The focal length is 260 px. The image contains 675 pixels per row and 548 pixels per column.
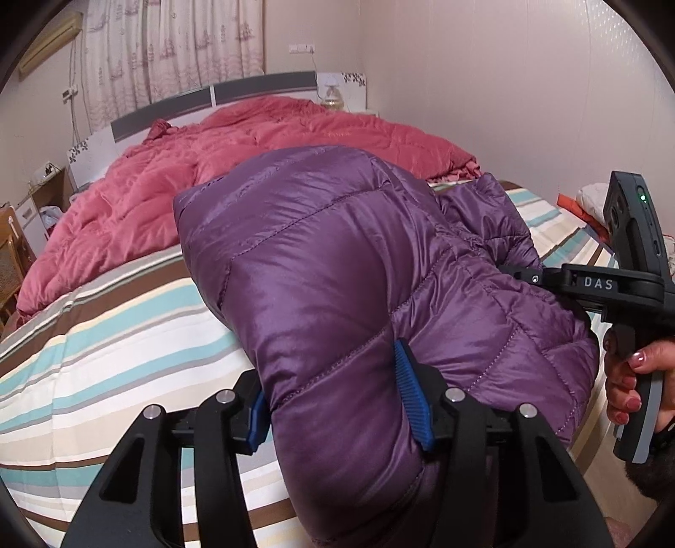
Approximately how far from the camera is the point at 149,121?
1.327 metres

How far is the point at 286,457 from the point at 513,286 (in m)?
0.168

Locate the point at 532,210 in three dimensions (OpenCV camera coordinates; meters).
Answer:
(0.530, -0.196, 0.543)

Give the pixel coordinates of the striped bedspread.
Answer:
[105,337]

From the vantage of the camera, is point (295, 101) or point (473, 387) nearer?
point (473, 387)

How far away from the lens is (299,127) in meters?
0.943

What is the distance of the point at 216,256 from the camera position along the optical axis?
0.433 ft

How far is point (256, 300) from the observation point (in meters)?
0.112

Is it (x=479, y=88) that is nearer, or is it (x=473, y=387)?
(x=473, y=387)

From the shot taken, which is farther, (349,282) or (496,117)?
(496,117)

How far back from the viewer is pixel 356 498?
74mm

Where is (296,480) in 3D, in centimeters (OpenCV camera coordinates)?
(-1.7, 8.0, 8.2)

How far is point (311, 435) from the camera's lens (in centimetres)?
8.6

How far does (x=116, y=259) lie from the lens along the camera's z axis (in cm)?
41.4

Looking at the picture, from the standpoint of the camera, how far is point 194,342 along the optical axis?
24.4cm

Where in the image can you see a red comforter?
(261, 147)

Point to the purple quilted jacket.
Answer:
(337, 270)

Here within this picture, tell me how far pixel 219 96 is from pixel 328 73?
98.2cm

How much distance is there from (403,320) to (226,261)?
96mm

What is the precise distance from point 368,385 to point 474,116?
5.714 ft
